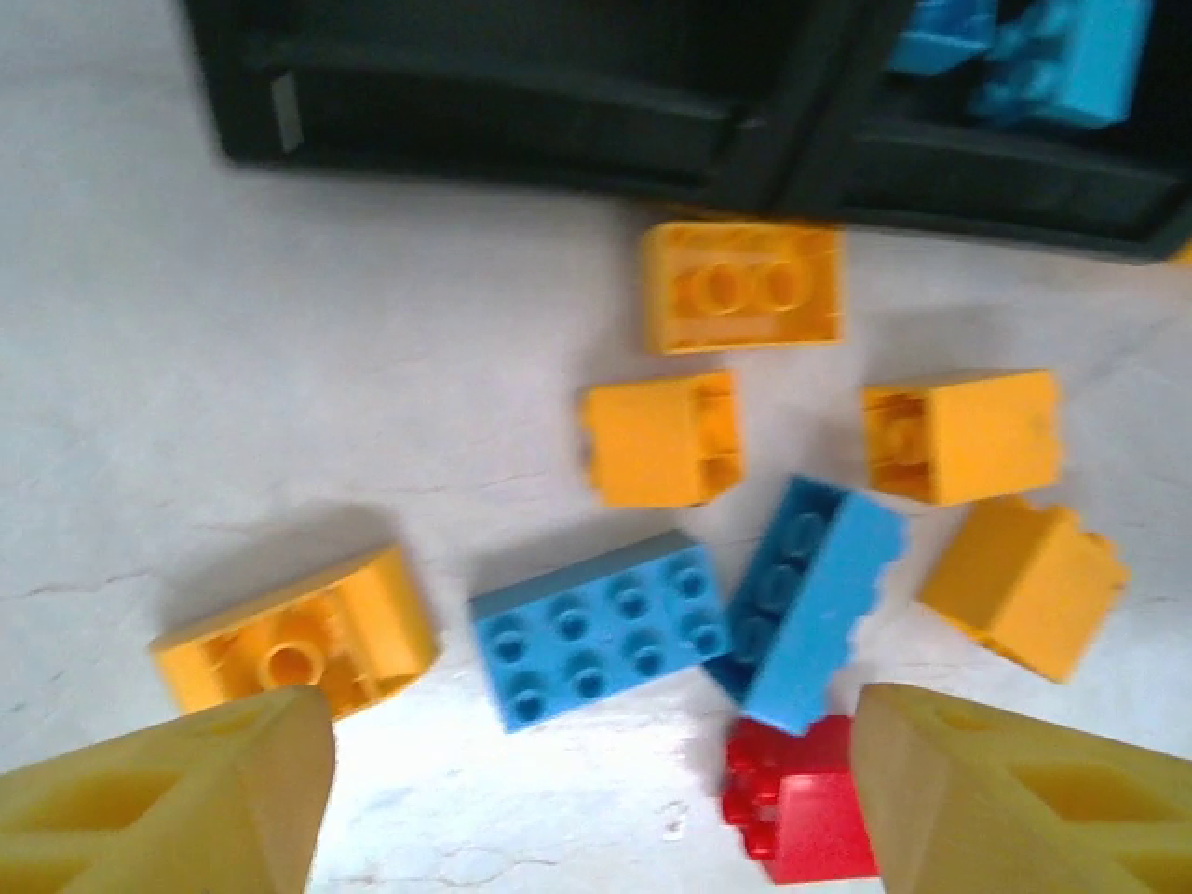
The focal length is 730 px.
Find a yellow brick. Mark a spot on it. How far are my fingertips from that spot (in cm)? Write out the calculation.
Where the fingertips would meet: pixel (591, 726), depth: about 9.3 cm
Yellow brick: pixel (954, 438), depth: about 18.9 cm
Ahead = object depth - fingertip depth = 18.9 - 9.3 = 9.6 cm
Right of the fingertips: about 9.5 cm
Down from the fingertips: about -3.8 cm
Total distance = sqrt(ahead^2 + right^2 + down^2) = sqrt(9.6^2 + 9.5^2 + (-3.8)^2) = 14.0 cm
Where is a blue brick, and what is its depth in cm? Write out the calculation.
Position in the image: (568, 637)
Edges: (486, 666), (716, 590)
Span in the image = sqrt((716 - 486)^2 + (666 - 590)^2) = 242 px
True span: about 6.1 cm
Distance = focal length * true span / span in the image = 730 * 6.1 / 242 = 18.4 cm
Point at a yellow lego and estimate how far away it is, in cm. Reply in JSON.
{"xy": [345, 632], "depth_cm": 17.0}
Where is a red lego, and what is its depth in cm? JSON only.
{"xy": [788, 796], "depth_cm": 19.0}
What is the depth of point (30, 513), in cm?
17.4
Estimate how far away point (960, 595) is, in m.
0.213
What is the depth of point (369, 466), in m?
0.190
